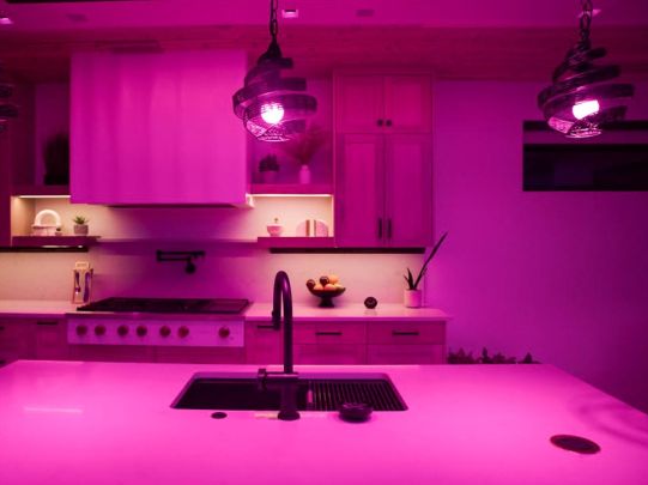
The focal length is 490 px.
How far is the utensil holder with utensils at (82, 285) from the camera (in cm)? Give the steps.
Endpoints: (83, 261), (81, 304)
Real size ~ 34.6 cm
Size in pixels = sqrt((83 - 81)**2 + (304 - 261)**2) = 43 px
Depth = focal length * real size / size in pixels = 490 * 34.6 / 43 = 394.3 cm
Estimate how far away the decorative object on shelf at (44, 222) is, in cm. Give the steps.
Endpoints: (31, 225), (61, 225)
Real size ~ 23.7 cm
Size in pixels = 61 - 31 = 30 px
Depth = focal length * real size / size in pixels = 490 * 23.7 / 30 = 387.1 cm
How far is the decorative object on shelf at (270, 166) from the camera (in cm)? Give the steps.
Endpoints: (269, 153), (269, 183)
Real size ~ 23.3 cm
Size in pixels = 183 - 153 = 30 px
Depth = focal length * real size / size in pixels = 490 * 23.3 / 30 = 380.6 cm
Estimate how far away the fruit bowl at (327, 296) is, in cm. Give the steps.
Endpoints: (309, 291), (345, 289)
Real size ~ 27.5 cm
Size in pixels = sqrt((345 - 309)**2 + (291 - 289)**2) = 36 px
Depth = focal length * real size / size in pixels = 490 * 27.5 / 36 = 374.3 cm
